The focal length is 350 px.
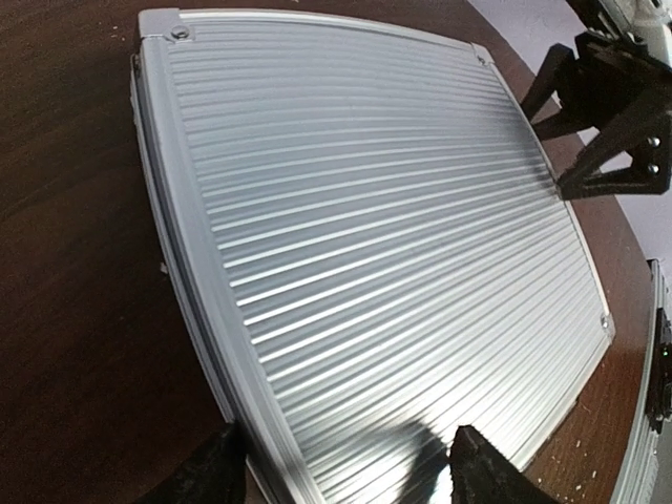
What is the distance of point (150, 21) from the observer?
0.092 meters

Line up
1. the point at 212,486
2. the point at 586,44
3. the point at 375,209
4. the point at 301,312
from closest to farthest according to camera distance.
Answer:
the point at 212,486
the point at 301,312
the point at 375,209
the point at 586,44

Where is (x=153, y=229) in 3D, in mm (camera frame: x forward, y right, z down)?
(132, -80, -14)

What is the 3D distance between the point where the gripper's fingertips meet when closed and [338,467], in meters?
0.012

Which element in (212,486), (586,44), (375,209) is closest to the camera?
(212,486)

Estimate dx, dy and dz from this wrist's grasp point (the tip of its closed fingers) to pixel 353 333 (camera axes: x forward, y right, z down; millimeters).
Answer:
(2, 1, -34)

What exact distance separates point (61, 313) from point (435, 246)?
5.62 inches

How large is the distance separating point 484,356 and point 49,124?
0.211m

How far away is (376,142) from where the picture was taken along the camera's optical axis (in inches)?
4.71

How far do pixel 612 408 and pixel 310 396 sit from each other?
0.354 m

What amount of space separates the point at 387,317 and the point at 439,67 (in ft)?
0.442

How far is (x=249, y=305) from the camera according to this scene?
85 millimetres

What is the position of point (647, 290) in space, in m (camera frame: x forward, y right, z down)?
(0.409, 0.468, 0.043)

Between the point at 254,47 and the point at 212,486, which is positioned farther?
the point at 254,47

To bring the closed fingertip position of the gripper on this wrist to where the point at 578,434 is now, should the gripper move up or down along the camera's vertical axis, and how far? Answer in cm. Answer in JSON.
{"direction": "down", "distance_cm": 9.0}

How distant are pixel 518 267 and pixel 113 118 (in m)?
0.196

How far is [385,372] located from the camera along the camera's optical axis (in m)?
0.095

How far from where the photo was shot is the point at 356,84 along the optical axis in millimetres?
125

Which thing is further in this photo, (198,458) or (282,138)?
(282,138)

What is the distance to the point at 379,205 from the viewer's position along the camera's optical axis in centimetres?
11.2

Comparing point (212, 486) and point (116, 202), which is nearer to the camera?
point (212, 486)

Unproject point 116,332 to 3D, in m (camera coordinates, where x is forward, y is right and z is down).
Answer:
(0.115, -0.088, 0.027)

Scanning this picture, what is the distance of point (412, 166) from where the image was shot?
4.90 inches

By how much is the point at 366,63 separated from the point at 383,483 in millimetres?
153

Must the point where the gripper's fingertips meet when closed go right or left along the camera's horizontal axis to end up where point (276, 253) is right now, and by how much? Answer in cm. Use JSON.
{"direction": "left", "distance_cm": 1.9}

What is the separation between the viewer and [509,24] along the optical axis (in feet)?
1.319

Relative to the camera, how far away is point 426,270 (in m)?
0.113
